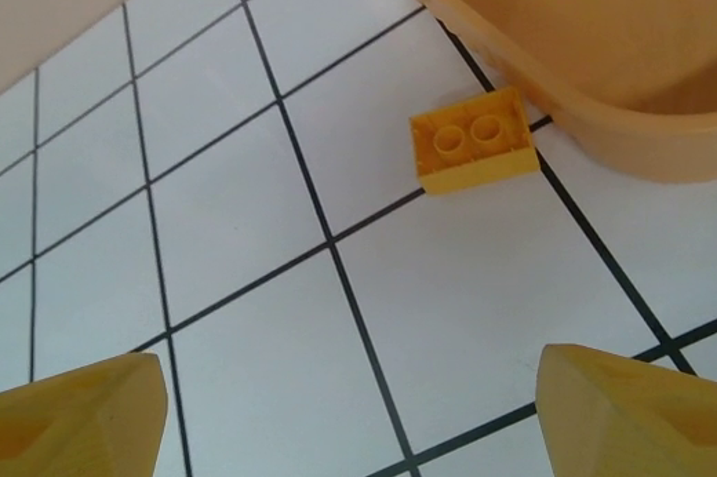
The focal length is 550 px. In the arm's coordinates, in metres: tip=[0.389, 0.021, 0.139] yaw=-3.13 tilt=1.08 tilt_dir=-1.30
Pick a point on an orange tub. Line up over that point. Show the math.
Orange tub: at (647, 134)
Where the gripper would land: (509, 445)
Error right in the image ~ 0.065 m
Error up in the image ~ 0.072 m
Image right, in the arm's axes = (cos(yaw), sin(yaw)) = (cos(-3.13), sin(-3.13)) = (-1.000, -0.012)
Image up, in the arm's axes = (-sin(yaw), cos(yaw)) = (0.012, -1.000)
Move = error right * image right + error up * image up = 0.065 * (-1.000, -0.012) + 0.072 * (0.012, -1.000) = (-0.064, -0.073) m
Target = tip + move = (0.389, 0.021) + (-0.064, -0.073) = (0.325, -0.052) m
Distance to move = sqrt((-0.064)**2 + (-0.073)**2) = 0.097 m
Lined up already (within 0.02 m)? 0.097 >= 0.02, so no
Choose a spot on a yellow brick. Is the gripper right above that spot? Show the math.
Yellow brick: at (476, 142)
Where the gripper would land: (509, 445)
Error right in the image ~ 0.011 m, ignoring height (the point only appears left of the landing spot because of the viewpoint)
Error up in the image ~ 0.111 m
Image right, in the arm's axes = (cos(yaw), sin(yaw)) = (cos(-3.13), sin(-3.13)) = (-1.000, -0.012)
Image up, in the arm's axes = (-sin(yaw), cos(yaw)) = (0.012, -1.000)
Move = error right * image right + error up * image up = 0.011 * (-1.000, -0.012) + 0.111 * (0.012, -1.000) = (-0.010, -0.111) m
Target = tip + move = (0.389, 0.021) + (-0.010, -0.111) = (0.379, -0.090) m
Distance to move = sqrt((-0.010)**2 + (-0.111)**2) = 0.111 m
Lined up (within 0.02 m)? 0.111 >= 0.02, so no
